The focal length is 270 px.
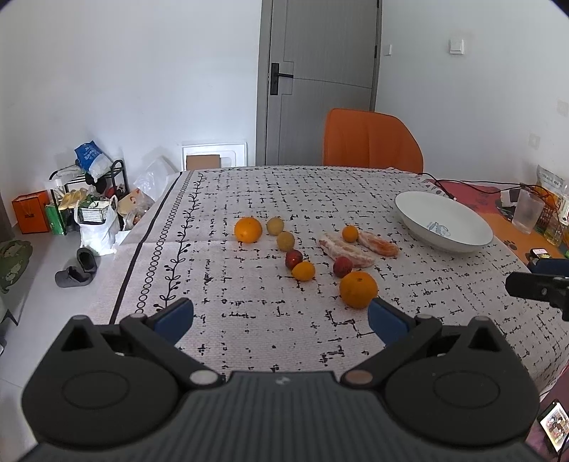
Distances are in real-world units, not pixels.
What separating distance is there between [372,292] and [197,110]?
5.764ft

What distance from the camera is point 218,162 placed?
1.77 metres

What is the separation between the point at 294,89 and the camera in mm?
1619

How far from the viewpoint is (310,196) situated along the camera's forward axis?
1.678 ft

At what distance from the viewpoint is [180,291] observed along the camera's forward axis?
283 mm

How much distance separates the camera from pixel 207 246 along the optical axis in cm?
36.1

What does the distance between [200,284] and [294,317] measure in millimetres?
114

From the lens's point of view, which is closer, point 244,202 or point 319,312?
point 319,312

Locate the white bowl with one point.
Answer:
(462, 241)

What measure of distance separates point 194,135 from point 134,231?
1519 mm

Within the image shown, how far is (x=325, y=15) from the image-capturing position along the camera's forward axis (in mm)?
1343

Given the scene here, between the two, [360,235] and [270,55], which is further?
[270,55]

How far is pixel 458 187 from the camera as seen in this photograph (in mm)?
712

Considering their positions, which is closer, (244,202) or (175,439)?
(175,439)

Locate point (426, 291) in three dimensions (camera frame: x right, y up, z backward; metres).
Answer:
(0.186, -0.070, -0.301)

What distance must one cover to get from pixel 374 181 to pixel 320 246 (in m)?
0.34

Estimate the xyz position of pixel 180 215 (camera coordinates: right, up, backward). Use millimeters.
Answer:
(-177, 38, -435)

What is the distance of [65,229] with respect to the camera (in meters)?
1.60

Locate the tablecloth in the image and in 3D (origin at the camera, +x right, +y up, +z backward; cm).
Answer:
(270, 330), at (-1.2, -9.2, -25.0)
